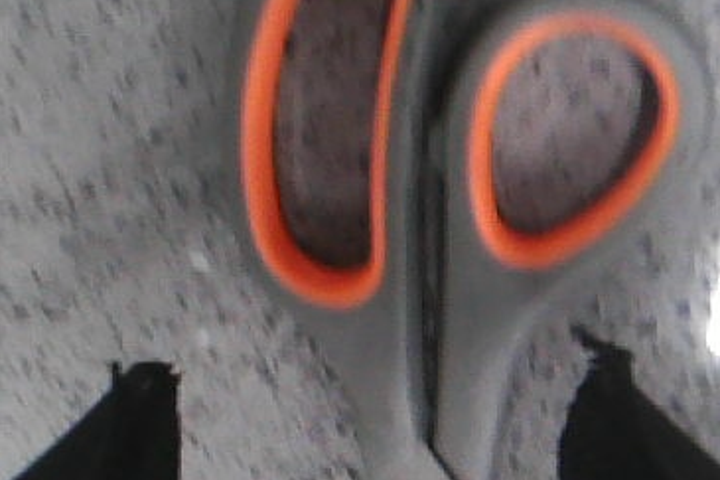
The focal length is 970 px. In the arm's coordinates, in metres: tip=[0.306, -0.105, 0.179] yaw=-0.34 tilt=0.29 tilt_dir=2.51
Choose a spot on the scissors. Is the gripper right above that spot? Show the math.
Scissors: pixel (446, 253)
Spot straight below the gripper: (454, 272)
Offset right in the picture: about -0.002 m
Offset up in the picture: about 0.002 m
Picture right, in the arm's axes = (cos(yaw), sin(yaw)) = (cos(-0.34), sin(-0.34)) = (0.943, -0.333)
Picture up, in the arm's axes = (-sin(yaw), cos(yaw)) = (0.333, 0.943)
Move = offset right * picture right + offset up * picture up = -0.002 * (0.943, -0.333) + 0.002 * (0.333, 0.943) = (-0.001, 0.003) m
New position = tip + move = (0.306, -0.105) + (-0.001, 0.003) = (0.305, -0.102) m
Length of the move = sqrt((-0.001)^2 + 0.003^2) = 0.003 m
Lined up (within 0.02 m)? 0.003 < 0.02, so yes
